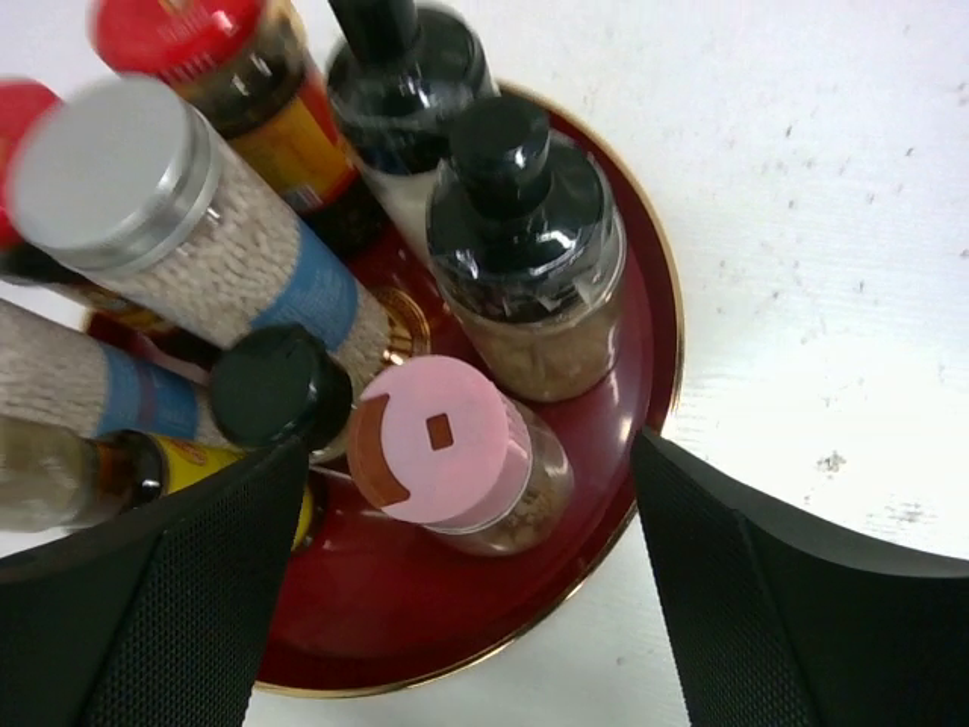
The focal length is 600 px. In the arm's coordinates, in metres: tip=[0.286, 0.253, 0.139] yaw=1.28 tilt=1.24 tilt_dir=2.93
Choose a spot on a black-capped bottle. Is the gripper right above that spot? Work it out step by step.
Black-capped bottle: pixel (523, 227)
Spot straight below the gripper: (478, 455)
Offset right in the picture ≈ 0.016 m
Offset up in the picture ≈ 0.060 m
Picture right, in the arm's axes = (cos(yaw), sin(yaw)) = (cos(1.28), sin(1.28)) = (0.287, 0.958)
Picture up, in the arm's axes = (-sin(yaw), cos(yaw)) = (-0.958, 0.287)
Move = offset right × picture right + offset up × picture up = 0.016 × (0.287, 0.958) + 0.060 × (-0.958, 0.287) = (-0.053, 0.033) m
Target = tip + move = (0.286, 0.253) + (-0.053, 0.033) = (0.233, 0.286) m
Distance to move = √((-0.053)² + 0.033²) = 0.062 m
Lined up (within 0.02 m)? 0.062 ≥ 0.02, so no
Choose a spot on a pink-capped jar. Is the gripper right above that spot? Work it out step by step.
Pink-capped jar: pixel (442, 443)
Spot straight below the gripper: (478, 455)
Offset right in the picture ≈ -0.010 m
Offset up in the picture ≈ 0.004 m
Picture right, in the arm's axes = (cos(yaw), sin(yaw)) = (cos(1.28), sin(1.28)) = (0.287, 0.958)
Picture up, in the arm's axes = (-sin(yaw), cos(yaw)) = (-0.958, 0.287)
Move = offset right × picture right + offset up × picture up = -0.010 × (0.287, 0.958) + 0.004 × (-0.958, 0.287) = (-0.007, -0.008) m
Target = tip + move = (0.286, 0.253) + (-0.007, -0.008) = (0.279, 0.245) m
Distance to move = √((-0.007)² + (-0.008)²) = 0.011 m
Lined up (within 0.02 m)? 0.011 < 0.02, so yes
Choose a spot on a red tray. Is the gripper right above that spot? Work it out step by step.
Red tray: pixel (454, 618)
Spot straight below the gripper: (478, 455)
Offset right in the picture ≈ -0.038 m
Offset up in the picture ≈ -0.045 m
Picture right, in the arm's axes = (cos(yaw), sin(yaw)) = (cos(1.28), sin(1.28)) = (0.287, 0.958)
Picture up, in the arm's axes = (-sin(yaw), cos(yaw)) = (-0.958, 0.287)
Move = offset right × picture right + offset up × picture up = -0.038 × (0.287, 0.958) + (-0.045) × (-0.958, 0.287) = (0.032, -0.049) m
Target = tip + move = (0.286, 0.253) + (0.032, -0.049) = (0.318, 0.204) m
Distance to move = √(0.032² + (-0.049)²) = 0.059 m
Lined up (within 0.02 m)? 0.059 ≥ 0.02, so no
